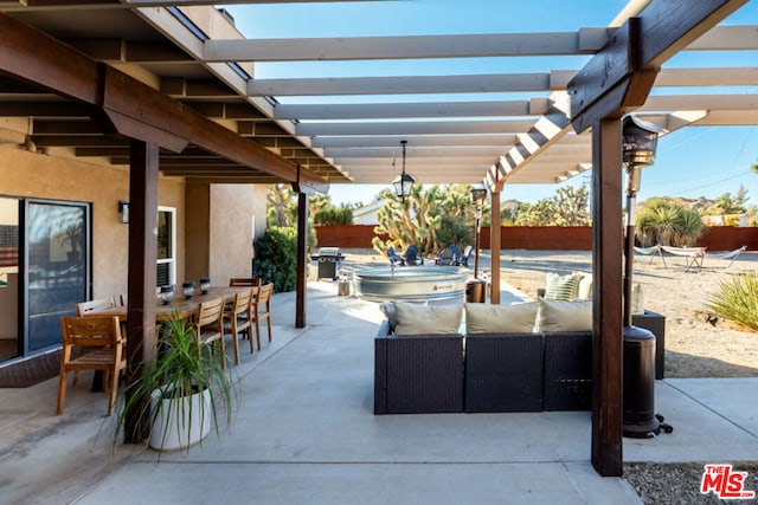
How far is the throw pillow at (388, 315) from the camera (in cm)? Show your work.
Edges: (382, 302), (394, 331)
True size ≈ 27.1 cm
Apparent size = sqrt((394 - 382)^2 + (331 - 302)^2) = 31 px
Focal length ≈ 440 px
Depth = focal length * true size / apparent size = 440 * 27.1 / 31 = 384.6 cm
